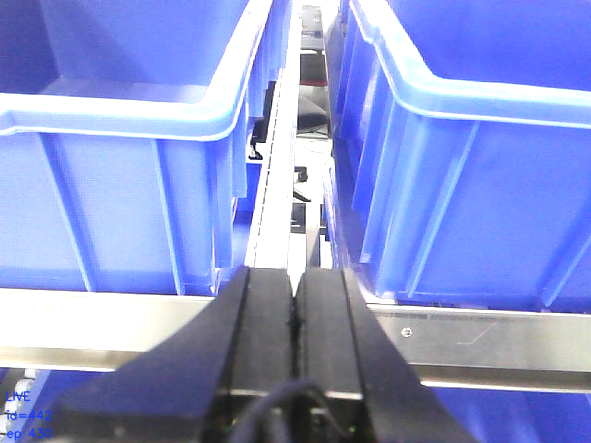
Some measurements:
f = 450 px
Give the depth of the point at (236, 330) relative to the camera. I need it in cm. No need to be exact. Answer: 9
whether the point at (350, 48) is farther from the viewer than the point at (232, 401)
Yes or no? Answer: yes
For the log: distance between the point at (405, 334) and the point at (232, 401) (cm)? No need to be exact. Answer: 29
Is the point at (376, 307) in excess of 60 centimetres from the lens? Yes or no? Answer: no
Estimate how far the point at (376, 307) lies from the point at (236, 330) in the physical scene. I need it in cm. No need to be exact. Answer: 26
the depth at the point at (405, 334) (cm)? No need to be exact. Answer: 34
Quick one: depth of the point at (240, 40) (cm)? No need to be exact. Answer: 33
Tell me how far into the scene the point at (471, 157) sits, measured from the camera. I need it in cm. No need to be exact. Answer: 26
